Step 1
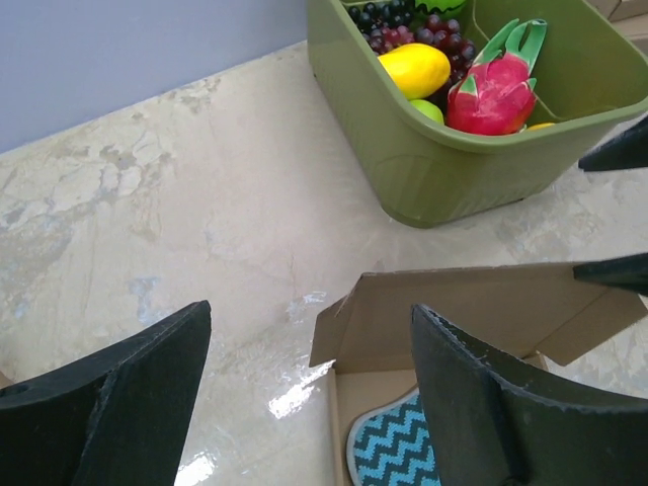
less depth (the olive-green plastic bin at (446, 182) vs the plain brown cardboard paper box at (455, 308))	the plain brown cardboard paper box
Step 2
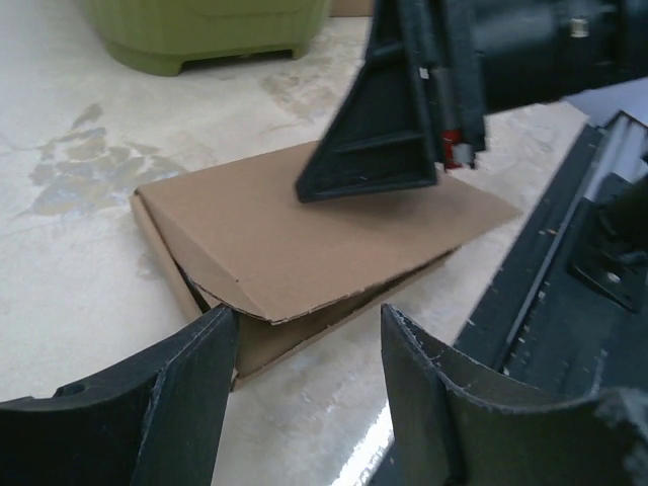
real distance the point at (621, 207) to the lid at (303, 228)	34 cm
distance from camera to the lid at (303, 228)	22 cm
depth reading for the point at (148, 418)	7 cm
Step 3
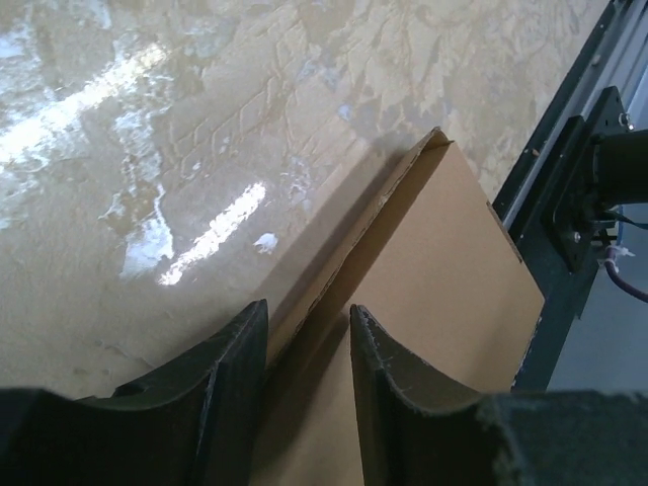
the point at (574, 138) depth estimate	35 cm
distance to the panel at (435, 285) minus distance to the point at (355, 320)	7 cm
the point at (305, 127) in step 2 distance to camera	38 cm
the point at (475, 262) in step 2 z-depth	34 cm
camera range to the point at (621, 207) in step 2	38 cm
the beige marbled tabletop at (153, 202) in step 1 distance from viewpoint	45 cm
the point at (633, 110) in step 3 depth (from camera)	45 cm
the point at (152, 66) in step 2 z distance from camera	35 cm
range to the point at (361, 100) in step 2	19 cm
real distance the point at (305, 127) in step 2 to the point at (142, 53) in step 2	16 cm
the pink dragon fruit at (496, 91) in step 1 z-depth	42 cm
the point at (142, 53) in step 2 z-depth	34 cm
